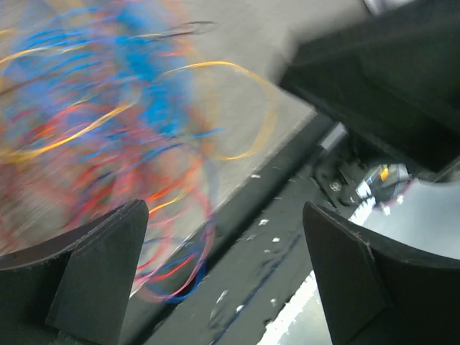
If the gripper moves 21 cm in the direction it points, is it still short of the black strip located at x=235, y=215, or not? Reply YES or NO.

NO

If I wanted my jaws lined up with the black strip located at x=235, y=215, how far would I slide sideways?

right: 0.9 cm

